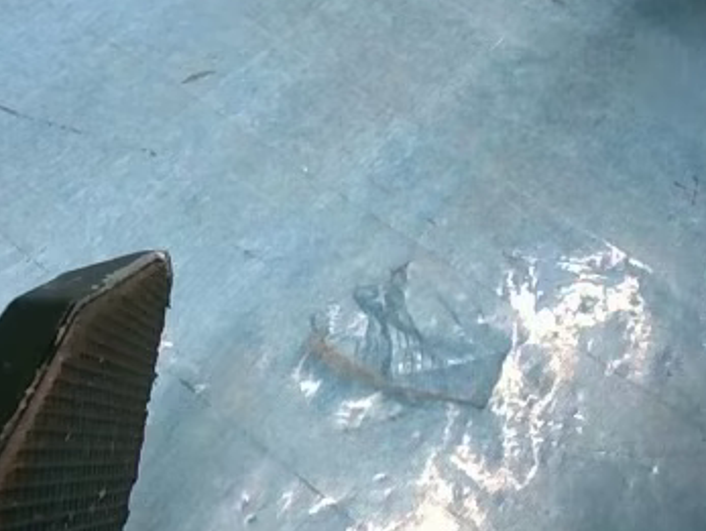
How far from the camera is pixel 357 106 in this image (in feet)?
0.54

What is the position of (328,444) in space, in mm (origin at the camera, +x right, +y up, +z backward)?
(-4, -28, -127)

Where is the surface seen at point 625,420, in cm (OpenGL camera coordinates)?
(4.4, -2.5, -13.0)

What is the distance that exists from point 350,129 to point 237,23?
0.04 metres

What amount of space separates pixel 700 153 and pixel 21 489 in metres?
0.14

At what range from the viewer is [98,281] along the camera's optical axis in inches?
3.47

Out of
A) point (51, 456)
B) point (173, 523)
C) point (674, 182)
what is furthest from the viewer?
point (674, 182)

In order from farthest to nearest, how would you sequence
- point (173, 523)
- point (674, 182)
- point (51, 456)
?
point (674, 182) > point (173, 523) > point (51, 456)

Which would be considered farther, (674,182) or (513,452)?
(674,182)

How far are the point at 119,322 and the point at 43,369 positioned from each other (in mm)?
17

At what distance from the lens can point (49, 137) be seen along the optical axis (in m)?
0.16

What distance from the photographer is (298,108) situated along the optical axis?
164 mm

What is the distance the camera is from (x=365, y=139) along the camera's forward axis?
161 millimetres

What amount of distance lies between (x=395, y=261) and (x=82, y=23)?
9.0 centimetres

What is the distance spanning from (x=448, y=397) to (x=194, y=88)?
8.3cm

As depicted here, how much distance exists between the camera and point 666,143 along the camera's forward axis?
0.16 metres

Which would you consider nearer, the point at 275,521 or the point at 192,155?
the point at 275,521

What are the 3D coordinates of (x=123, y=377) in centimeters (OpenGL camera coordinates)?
(-2.5, -1.2, -9.0)

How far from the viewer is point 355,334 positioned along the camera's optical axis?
5.40 inches

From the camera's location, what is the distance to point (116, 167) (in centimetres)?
15.5

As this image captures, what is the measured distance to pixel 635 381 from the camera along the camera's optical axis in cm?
13.4

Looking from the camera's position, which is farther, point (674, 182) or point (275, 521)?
point (674, 182)

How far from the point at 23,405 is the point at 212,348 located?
0.218 ft
